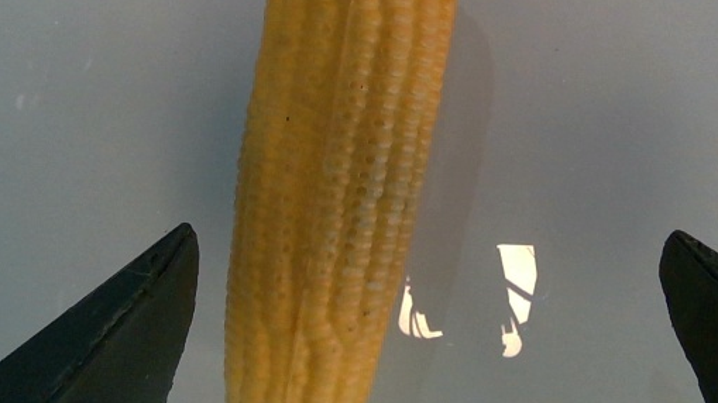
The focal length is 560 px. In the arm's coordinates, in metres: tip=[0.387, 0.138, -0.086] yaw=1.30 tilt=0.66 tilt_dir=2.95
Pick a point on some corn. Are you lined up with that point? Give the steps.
Corn: at (347, 158)
Spot straight below the gripper: (423, 233)
Offset right in the image ≈ -0.018 m
Offset up in the image ≈ 0.018 m
Image right, in the arm's axes = (cos(yaw), sin(yaw)) = (cos(1.30), sin(1.30)) = (0.267, 0.964)
Image up, in the arm's axes = (-sin(yaw), cos(yaw)) = (-0.964, 0.267)
Move = offset right × image right + offset up × image up = -0.018 × (0.267, 0.964) + 0.018 × (-0.964, 0.267) = (-0.022, -0.013) m
Goal = tip + move = (0.387, 0.138) + (-0.022, -0.013) = (0.365, 0.125) m
Length of the move = √((-0.022)² + (-0.013)²) = 0.026 m
Lined up (within 0.02 m)? 0.026 ≥ 0.02, so no
